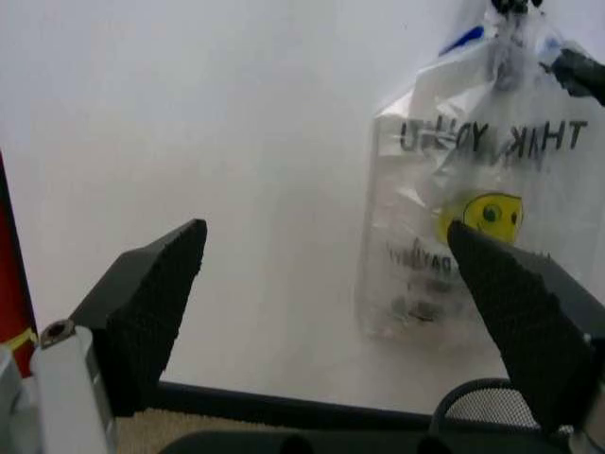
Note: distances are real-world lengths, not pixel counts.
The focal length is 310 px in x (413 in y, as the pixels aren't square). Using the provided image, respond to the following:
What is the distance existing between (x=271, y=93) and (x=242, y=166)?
98mm

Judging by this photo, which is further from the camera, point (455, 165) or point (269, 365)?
point (269, 365)

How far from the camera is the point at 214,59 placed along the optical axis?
0.459m

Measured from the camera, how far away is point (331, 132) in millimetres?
472

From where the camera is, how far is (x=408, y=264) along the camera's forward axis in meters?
0.469

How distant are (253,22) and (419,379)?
0.531m

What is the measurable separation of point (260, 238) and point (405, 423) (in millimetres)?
381

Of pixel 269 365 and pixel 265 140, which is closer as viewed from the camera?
pixel 265 140

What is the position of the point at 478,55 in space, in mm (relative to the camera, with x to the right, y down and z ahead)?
(240, -176, 414)

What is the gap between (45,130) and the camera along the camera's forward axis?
50.4 cm

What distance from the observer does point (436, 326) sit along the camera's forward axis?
0.484 metres

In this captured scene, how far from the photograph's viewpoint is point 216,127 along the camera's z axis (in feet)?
1.585

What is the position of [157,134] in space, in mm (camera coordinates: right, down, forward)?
(-232, -114, 493)

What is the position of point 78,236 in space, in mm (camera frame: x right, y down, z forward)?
(-400, 11, 548)

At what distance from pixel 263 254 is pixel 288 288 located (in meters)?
0.063

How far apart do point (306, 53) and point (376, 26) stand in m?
0.102

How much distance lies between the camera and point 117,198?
0.524 m

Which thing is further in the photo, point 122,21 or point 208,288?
point 208,288

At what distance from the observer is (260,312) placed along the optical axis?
0.555m

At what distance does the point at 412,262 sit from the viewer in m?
0.466

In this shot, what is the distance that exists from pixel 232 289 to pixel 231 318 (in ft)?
0.143
